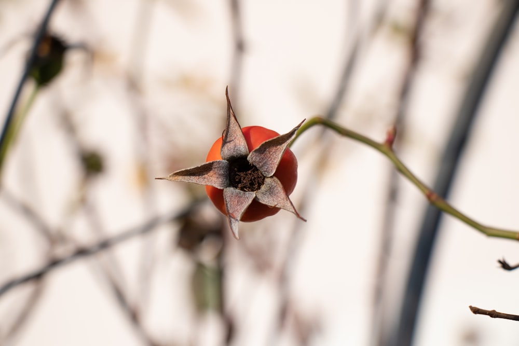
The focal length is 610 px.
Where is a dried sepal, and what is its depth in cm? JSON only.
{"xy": [233, 136], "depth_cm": 11.4}
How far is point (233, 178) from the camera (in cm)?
11.6
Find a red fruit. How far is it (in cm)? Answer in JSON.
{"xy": [280, 174], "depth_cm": 11.3}
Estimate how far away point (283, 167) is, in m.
0.112
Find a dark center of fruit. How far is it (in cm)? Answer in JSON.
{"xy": [245, 175], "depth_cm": 11.5}
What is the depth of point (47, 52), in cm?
14.2
